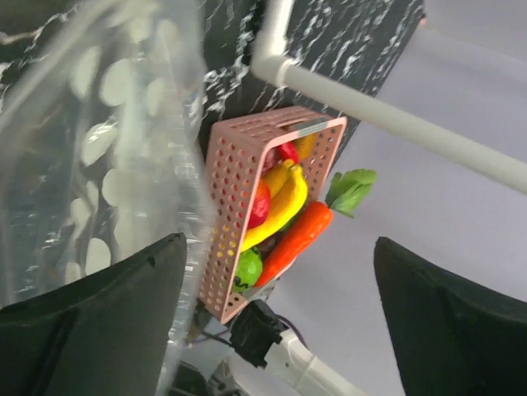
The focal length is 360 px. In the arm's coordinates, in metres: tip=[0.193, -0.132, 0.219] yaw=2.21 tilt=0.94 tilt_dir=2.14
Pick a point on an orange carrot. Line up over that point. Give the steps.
Orange carrot: pixel (312, 220)
Where the gripper would land: (9, 68)
Gap right in the image ≈ 0.223 m
Gap up in the image ≈ -0.347 m
Image right, in the arm's axes = (cos(yaw), sin(yaw)) = (cos(2.21), sin(2.21)) = (-0.597, 0.803)
Image up, in the arm's axes = (-sin(yaw), cos(yaw)) = (-0.803, -0.597)
Move = gap right × image right + gap up × image up = 0.223 × (-0.597, 0.803) + (-0.347) × (-0.803, -0.597) = (0.146, 0.386) m
Goal = tip + move = (0.193, -0.132) + (0.146, 0.386) = (0.339, 0.254) m
Distance to move = √(0.146² + 0.386²) = 0.413 m
Lined up to begin with (within 0.02 m)? 0.413 ≥ 0.02, so no
